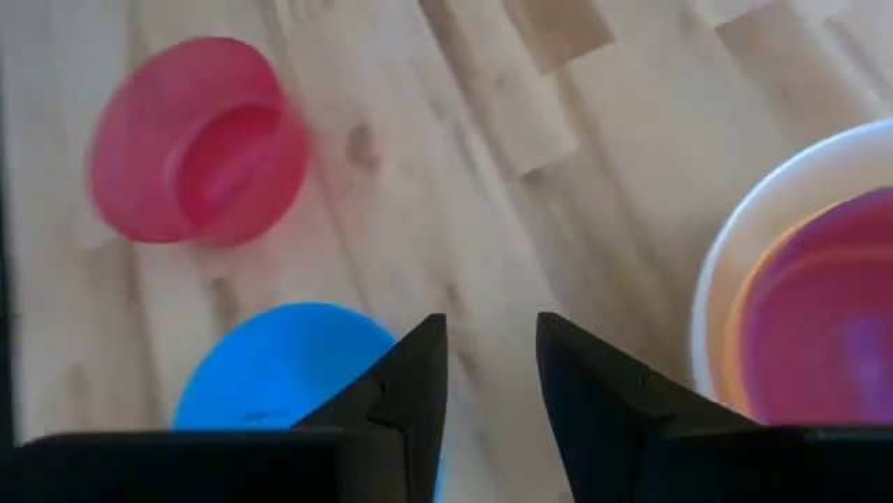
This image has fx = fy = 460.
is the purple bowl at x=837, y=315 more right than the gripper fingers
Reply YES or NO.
YES.
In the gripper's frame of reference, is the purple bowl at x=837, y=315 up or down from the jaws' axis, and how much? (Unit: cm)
Down 3.0 cm.
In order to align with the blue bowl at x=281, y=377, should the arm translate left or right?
Left.
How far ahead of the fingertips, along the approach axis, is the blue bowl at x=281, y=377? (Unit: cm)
Approximately 9.4 cm.
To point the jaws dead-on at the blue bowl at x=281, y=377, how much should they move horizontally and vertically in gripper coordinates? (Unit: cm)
Left 9.8 cm / down 8.1 cm.
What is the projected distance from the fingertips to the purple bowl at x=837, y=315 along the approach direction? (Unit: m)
Approximately 0.064 m.
